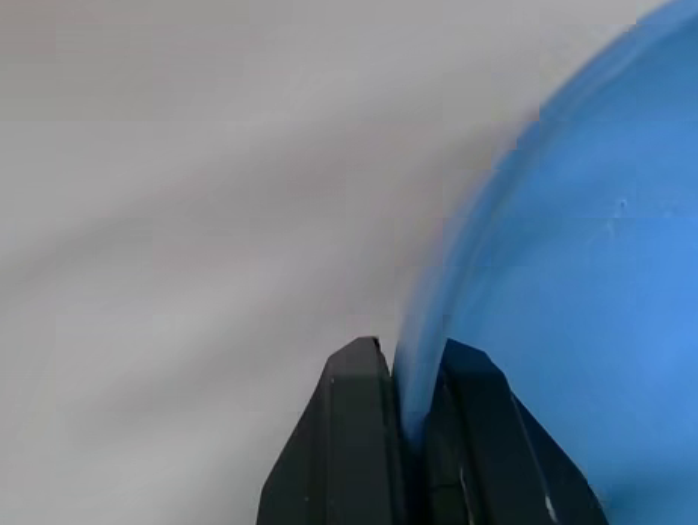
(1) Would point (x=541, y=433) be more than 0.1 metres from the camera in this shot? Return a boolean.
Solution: false
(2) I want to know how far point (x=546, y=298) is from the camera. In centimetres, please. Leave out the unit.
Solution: 11.9
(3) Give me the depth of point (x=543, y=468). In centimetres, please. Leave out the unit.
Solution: 6.5
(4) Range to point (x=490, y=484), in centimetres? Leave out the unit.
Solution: 6.2
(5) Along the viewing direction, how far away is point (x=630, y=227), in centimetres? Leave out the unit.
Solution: 12.1
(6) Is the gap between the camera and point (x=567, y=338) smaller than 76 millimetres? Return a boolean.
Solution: false
